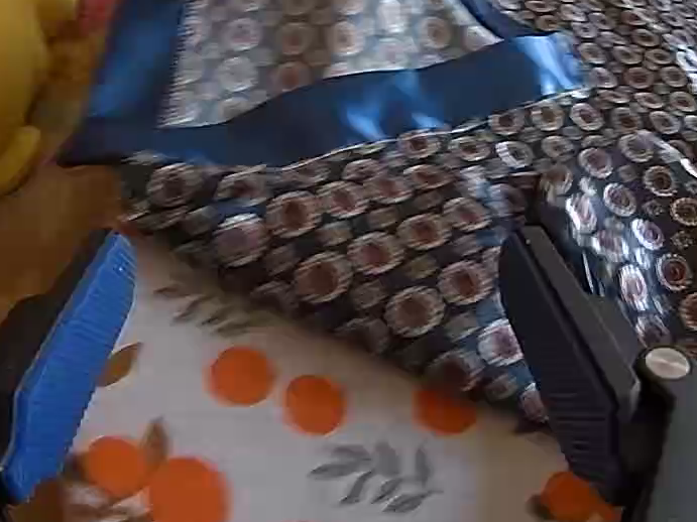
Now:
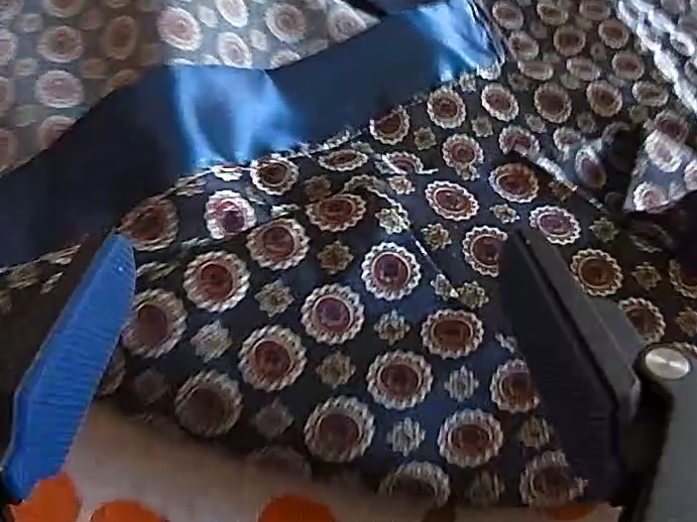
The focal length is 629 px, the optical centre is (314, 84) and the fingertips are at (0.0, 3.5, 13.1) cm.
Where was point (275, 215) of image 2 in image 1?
[418, 175]
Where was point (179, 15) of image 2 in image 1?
[344, 27]
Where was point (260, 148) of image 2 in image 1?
[407, 126]
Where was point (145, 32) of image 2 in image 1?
[316, 40]
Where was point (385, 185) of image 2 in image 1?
[500, 166]
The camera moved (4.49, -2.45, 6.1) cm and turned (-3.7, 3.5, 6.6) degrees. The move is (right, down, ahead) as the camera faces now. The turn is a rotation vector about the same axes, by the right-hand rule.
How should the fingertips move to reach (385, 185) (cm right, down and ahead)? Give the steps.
Match in image 1: (500, 166)
Lens distortion: too large to triangulate
Estimated depth ≈ 20.0 cm
Right of the camera = (x - centre x) · depth / focal length = (385 - 314) · 20.0 / 629 = 2.3 cm
Down from the camera = (y - centre y) · depth / focal length = (185 - 84) · 20.0 / 629 = 3.2 cm
From the fingertips = (right, down, depth) - fingertips = (2.3, 3.2, 20.0) - (0.0, 3.5, 13.1) = (2.3, -0.3, 6.9) cm
Would closing now pinch that exact spot? no
